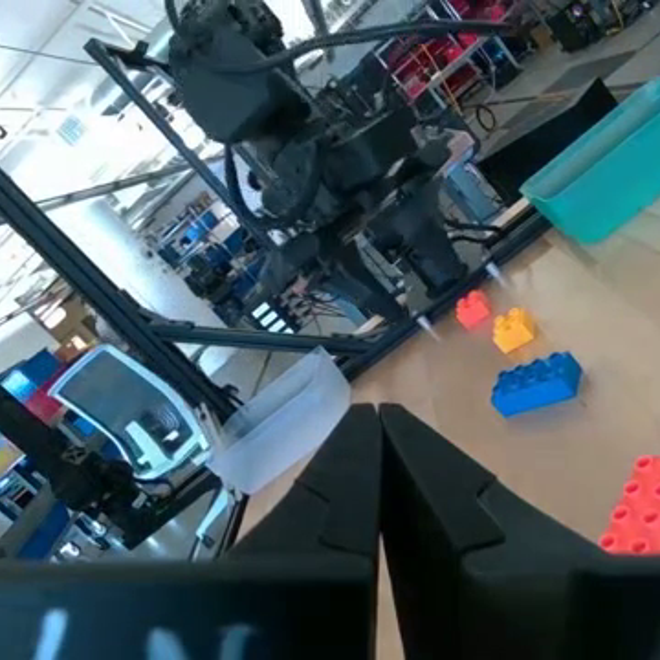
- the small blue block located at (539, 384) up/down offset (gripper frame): down by 14 centimeters
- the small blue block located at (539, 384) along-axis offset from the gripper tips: 30 centimeters
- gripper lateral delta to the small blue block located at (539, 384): right by 15 centimeters
